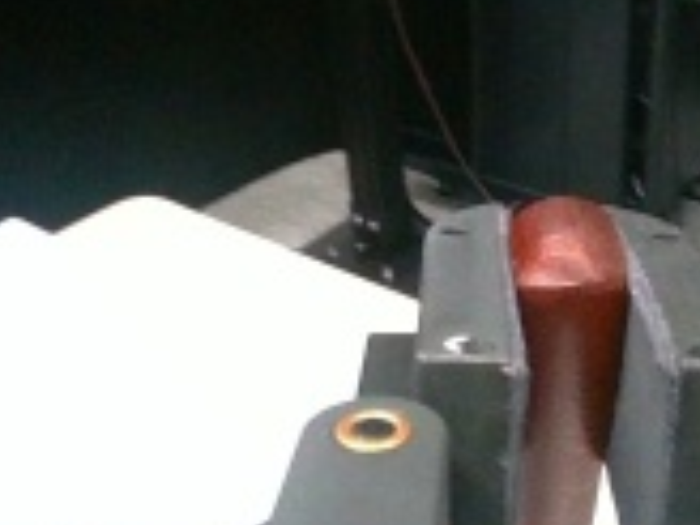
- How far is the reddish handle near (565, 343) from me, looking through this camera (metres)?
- approx. 0.089m
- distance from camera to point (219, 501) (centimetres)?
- approx. 42.2cm
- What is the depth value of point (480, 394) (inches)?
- approx. 2.9in
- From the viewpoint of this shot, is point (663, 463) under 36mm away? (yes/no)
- no
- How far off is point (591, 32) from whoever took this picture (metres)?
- approx. 1.454m
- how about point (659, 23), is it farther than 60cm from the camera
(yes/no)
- yes
